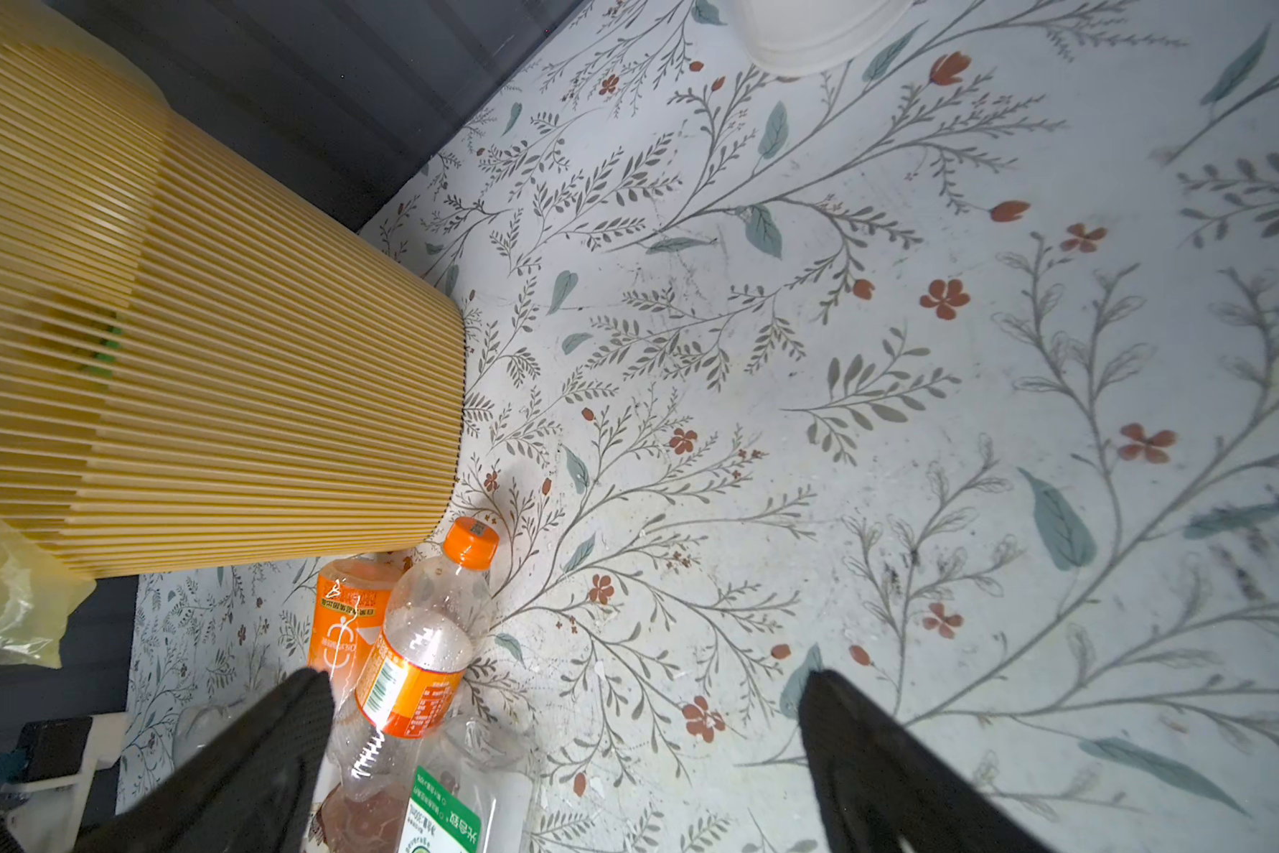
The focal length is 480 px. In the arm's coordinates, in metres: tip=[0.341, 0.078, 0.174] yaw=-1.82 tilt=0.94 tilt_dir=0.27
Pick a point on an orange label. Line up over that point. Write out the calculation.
Orange label: pixel (403, 695)
Going straight down, the gripper lands at: (760, 629)
Offset right in the picture ~ -0.184 m
Offset up in the picture ~ -0.034 m
Picture right, in the arm's axes = (cos(yaw), sin(yaw)) = (cos(-1.82), sin(-1.82)) = (-0.247, -0.969)
Picture up, in the arm's axes = (-sin(yaw), cos(yaw)) = (0.969, -0.247)
Move = offset right * picture right + offset up * picture up = -0.184 * (-0.247, -0.969) + (-0.034) * (0.969, -0.247) = (0.013, 0.187) m
Goal = tip + move = (0.341, 0.078) + (0.013, 0.187) = (0.354, 0.265) m
Length of the move = sqrt(0.013**2 + 0.187**2) = 0.187 m
Lined up to begin with (within 0.02 m)? 0.187 >= 0.02, so no
